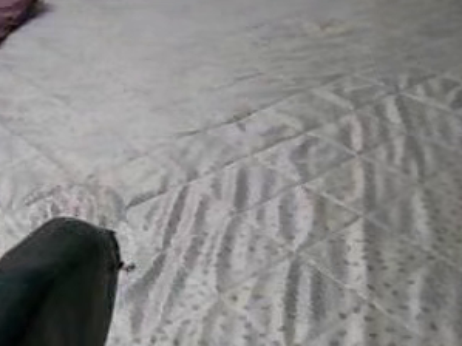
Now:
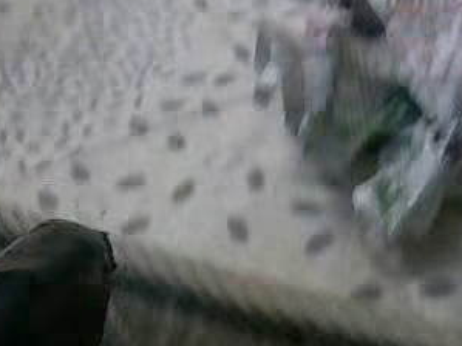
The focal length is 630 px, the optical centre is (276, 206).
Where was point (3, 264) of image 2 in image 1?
on the gripper
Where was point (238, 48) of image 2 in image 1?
out of view
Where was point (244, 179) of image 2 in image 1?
out of view
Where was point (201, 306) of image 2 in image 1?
out of view
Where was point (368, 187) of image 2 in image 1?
out of view
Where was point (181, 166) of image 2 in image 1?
out of view
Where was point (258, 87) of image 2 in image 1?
out of view
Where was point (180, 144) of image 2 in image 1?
out of view
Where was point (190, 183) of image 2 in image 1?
out of view
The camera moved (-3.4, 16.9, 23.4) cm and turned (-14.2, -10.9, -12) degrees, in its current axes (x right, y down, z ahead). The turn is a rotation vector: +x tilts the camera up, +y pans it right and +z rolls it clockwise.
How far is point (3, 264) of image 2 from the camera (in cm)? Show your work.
Match in image 1: it moves with the camera, so can't triangulate
Depth by eye ≈ 7.7 cm
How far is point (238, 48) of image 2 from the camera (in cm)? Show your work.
Match in image 1: out of view, so can't triangulate
Depth by eye ≈ 22.0 cm
